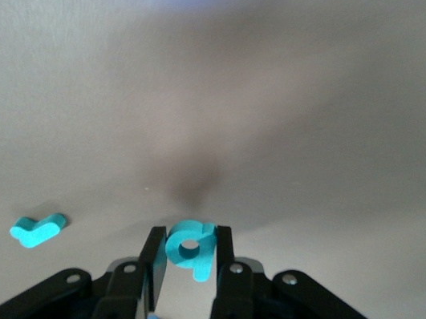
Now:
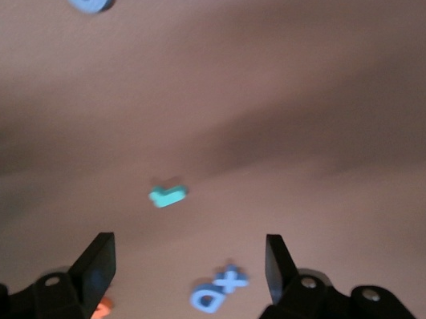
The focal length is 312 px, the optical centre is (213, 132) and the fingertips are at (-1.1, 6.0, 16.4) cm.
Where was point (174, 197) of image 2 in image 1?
[47, 231]
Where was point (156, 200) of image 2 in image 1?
[20, 239]
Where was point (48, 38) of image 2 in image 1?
out of view
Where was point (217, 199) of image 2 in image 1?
[111, 230]
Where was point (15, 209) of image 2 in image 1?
out of view
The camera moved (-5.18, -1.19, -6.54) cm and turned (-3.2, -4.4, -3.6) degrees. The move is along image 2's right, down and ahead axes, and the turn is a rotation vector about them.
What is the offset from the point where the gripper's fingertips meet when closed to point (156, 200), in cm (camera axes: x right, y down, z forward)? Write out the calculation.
Match in image 1: (20, 239)
Lens distortion: small
Corrected for the turn = (20, 239) rotated by (3.2, 4.4, 3.6) degrees = (49, 205)
Parallax in x = 49 - 156 = -107 px
Pixels from centre = 49 - 213 = -164 px
Depth = (focal length * move right - pixels from centre * move ahead) / parallax = (312 * (-5.18) - (-164) * (-6.54)) / (-107) = (-1616.16 - 1072.56) / (-107) = -2688.72 / (-107) = 25.1 cm
Right of the camera = (x - centre x) * depth / focal length = (156 - 213) * 25.1 / 312 = -4.6 cm
Down from the camera = (y - centre y) * depth / focal length = (200 - 132) * 25.1 / 312 = 5.5 cm
From the fingertips = (right, down, depth) - fingertips = (-4.6, 5.5, 25.1) - (-1.1, 6.0, 16.4) = (-3.5, -0.5, 8.7) cm
Would closing now pinch that exact spot? no
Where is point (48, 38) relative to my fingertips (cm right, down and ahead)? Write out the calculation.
Match in image 1: out of view, so can't triangulate
Depth ~ 20.4 cm
Right of the camera ~ -10.9 cm
Down from the camera ~ -6.3 cm
From the fingertips = (right, down, depth) - fingertips = (-10.9, -6.3, 20.4) - (-1.1, 6.0, 16.4) = (-9.8, -12.3, 4.0) cm
Would closing now pinch that exact spot? no
